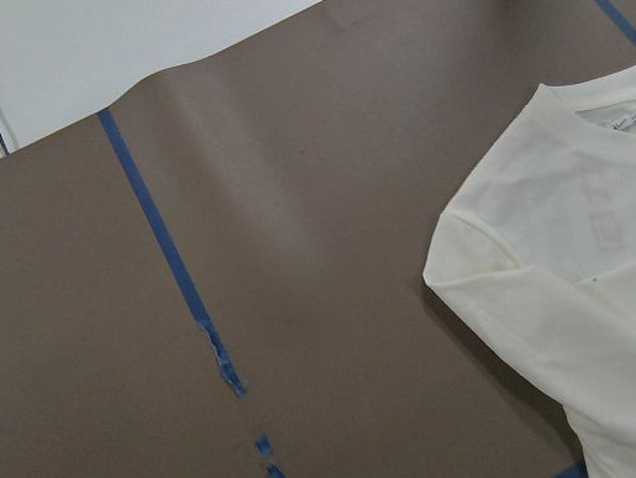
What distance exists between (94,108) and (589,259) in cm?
47.8

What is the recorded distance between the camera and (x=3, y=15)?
628 millimetres

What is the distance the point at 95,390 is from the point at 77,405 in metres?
0.015

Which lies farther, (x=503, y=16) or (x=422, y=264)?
(x=503, y=16)

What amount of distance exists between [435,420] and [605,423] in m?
0.106

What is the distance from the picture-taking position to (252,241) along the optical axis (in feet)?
1.371

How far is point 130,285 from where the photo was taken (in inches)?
16.27

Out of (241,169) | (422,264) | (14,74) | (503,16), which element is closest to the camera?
(422,264)

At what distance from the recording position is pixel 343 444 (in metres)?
0.371

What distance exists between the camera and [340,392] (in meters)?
0.381

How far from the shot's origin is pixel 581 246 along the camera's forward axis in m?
0.402

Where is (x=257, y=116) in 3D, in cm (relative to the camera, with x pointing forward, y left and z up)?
(45.0, 4.8, 9.6)

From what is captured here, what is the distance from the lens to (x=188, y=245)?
0.420 meters

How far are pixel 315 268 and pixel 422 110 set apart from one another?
0.151 m

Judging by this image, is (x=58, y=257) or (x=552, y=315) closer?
(x=552, y=315)

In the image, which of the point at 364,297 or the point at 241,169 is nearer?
the point at 364,297

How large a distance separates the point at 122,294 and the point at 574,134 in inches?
13.85

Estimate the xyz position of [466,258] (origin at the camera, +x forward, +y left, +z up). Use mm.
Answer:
(402, -104, -14)

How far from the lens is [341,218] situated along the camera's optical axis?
0.420 m

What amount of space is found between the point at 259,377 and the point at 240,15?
40.1 centimetres

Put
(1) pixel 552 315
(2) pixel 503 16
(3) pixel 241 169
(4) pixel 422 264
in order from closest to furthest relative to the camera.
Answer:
(1) pixel 552 315 < (4) pixel 422 264 < (3) pixel 241 169 < (2) pixel 503 16

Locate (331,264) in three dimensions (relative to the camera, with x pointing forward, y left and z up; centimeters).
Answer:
(40.9, -1.0, -1.8)

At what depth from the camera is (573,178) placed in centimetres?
41.7
